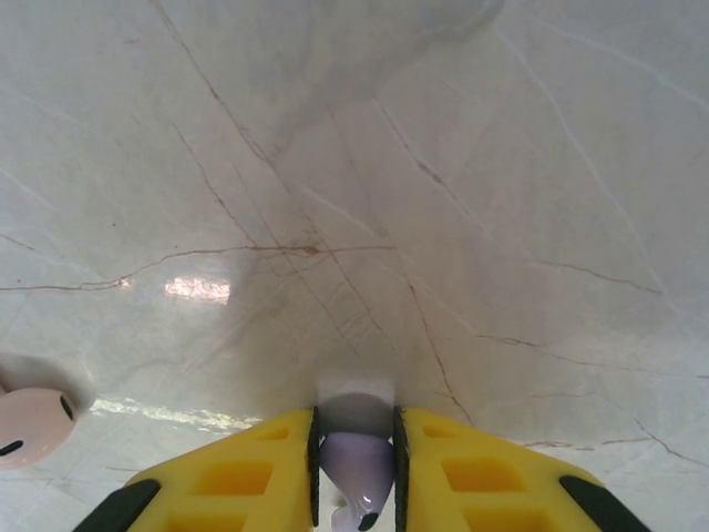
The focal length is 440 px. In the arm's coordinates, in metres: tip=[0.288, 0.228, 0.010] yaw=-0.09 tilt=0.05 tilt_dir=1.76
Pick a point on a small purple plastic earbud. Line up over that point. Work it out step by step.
Small purple plastic earbud: at (357, 476)
Spot straight below the gripper: (356, 431)
Offset right in the picture ≈ 0.000 m
Offset up in the picture ≈ -0.004 m
Picture right, in the arm's axes = (cos(yaw), sin(yaw)) = (cos(-0.09), sin(-0.09)) = (0.996, -0.090)
Picture up, in the arm's axes = (-sin(yaw), cos(yaw)) = (0.090, 0.996)
Move = offset right × picture right + offset up × picture up = 0.000 × (0.996, -0.090) + (-0.004) × (0.090, 0.996) = (0.000, -0.004) m
Goal = tip + move = (0.288, 0.228) + (0.000, -0.004) = (0.288, 0.224) m
Length of the move = √(0.000² + (-0.004)²) = 0.004 m
Lined up to begin with (within 0.02 m)? 0.004 < 0.02, so yes
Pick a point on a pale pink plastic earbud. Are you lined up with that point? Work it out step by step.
Pale pink plastic earbud: at (32, 426)
Spot straight below the gripper: (356, 431)
Offset right in the picture ≈ -0.063 m
Offset up in the picture ≈ 0.008 m
Picture right, in the arm's axes = (cos(yaw), sin(yaw)) = (cos(-0.09), sin(-0.09)) = (0.996, -0.090)
Picture up, in the arm's axes = (-sin(yaw), cos(yaw)) = (0.090, 0.996)
Move = offset right × picture right + offset up × picture up = -0.063 × (0.996, -0.090) + 0.008 × (0.090, 0.996) = (-0.062, 0.014) m
Goal = tip + move = (0.288, 0.228) + (-0.062, 0.014) = (0.226, 0.242) m
Length of the move = √((-0.062)² + 0.014²) = 0.064 m
Lined up (within 0.02 m)? 0.064 ≥ 0.02, so no
